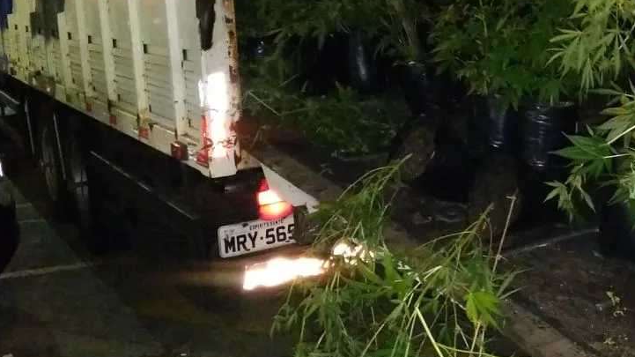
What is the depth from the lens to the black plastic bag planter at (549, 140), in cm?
420.7
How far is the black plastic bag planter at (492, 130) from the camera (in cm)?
446.1
